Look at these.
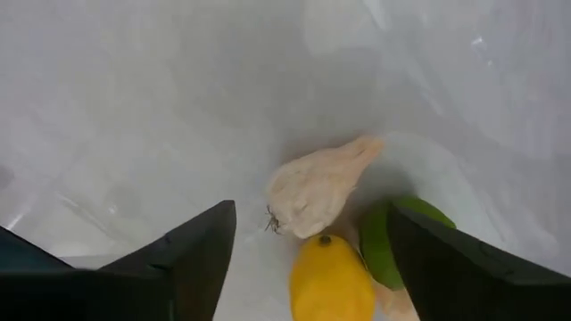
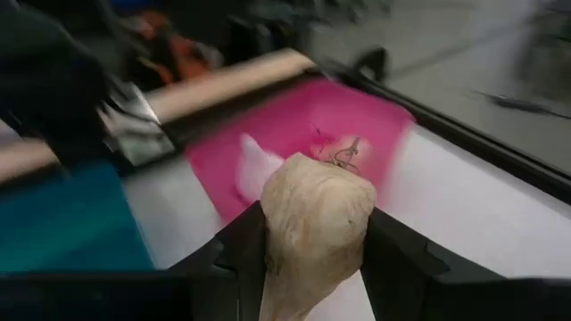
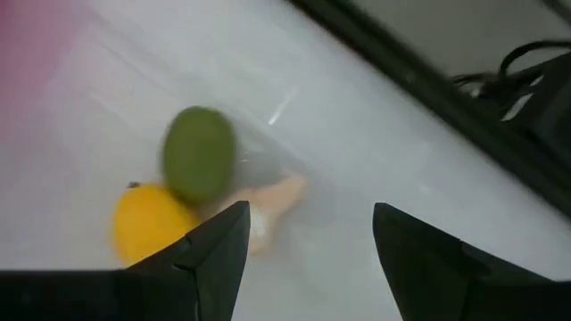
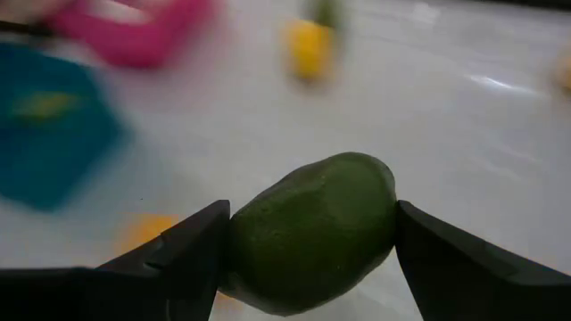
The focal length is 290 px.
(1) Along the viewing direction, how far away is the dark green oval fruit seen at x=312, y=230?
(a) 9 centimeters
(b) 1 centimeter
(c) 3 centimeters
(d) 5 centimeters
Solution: (a) 9 centimeters
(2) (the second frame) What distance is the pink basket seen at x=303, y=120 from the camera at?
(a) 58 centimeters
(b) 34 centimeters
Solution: (b) 34 centimeters
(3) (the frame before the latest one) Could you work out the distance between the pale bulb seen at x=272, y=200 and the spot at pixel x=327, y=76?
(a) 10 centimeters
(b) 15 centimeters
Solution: (a) 10 centimeters
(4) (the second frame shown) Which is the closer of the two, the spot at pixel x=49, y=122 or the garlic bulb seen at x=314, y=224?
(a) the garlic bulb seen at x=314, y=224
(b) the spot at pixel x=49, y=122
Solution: (a) the garlic bulb seen at x=314, y=224
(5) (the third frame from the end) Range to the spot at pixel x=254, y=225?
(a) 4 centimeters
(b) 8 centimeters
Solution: (b) 8 centimeters
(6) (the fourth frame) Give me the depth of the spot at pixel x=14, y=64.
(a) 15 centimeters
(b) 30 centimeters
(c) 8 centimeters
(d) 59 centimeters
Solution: (b) 30 centimeters
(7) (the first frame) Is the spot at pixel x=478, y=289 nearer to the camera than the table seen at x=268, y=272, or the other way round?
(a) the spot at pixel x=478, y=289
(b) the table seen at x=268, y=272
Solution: (a) the spot at pixel x=478, y=289
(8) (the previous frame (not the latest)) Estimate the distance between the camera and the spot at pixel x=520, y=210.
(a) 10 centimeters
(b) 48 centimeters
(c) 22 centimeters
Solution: (c) 22 centimeters
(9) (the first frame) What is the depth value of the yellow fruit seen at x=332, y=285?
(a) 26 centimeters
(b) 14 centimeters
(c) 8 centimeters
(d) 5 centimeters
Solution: (b) 14 centimeters
